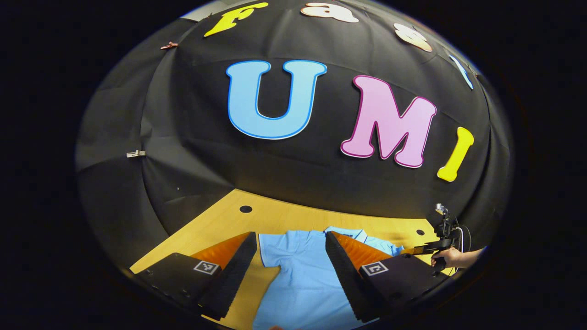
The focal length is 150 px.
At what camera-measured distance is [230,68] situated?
0.363m

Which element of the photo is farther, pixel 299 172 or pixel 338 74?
pixel 299 172

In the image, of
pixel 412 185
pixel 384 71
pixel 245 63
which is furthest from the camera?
pixel 412 185

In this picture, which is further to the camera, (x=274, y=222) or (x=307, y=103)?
(x=274, y=222)

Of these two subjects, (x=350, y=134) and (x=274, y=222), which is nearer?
(x=350, y=134)

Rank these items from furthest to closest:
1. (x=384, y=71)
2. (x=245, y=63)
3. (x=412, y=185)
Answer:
(x=412, y=185) → (x=245, y=63) → (x=384, y=71)

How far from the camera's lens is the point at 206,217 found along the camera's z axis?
0.471 metres

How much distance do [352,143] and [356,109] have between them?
12.3cm

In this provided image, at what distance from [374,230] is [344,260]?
0.586 metres

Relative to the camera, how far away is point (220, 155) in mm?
556

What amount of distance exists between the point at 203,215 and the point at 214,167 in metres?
0.253

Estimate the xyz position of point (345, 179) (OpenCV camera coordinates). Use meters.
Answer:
(0.195, 0.046, 0.515)

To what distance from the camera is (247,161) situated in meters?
0.555

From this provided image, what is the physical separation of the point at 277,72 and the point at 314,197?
1.827 ft

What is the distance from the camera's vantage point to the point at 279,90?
390 mm

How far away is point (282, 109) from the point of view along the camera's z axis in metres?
0.417

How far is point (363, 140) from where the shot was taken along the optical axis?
1.375ft

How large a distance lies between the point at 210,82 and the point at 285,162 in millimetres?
469

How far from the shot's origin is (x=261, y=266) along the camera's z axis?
31.9 cm

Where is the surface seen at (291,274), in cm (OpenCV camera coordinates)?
(-0.4, 32.3, 29.7)

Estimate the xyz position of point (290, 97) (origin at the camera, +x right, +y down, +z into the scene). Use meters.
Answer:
(-0.008, -0.241, 0.394)

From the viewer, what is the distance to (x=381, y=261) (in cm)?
6.5

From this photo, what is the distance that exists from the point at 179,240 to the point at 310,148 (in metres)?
0.576
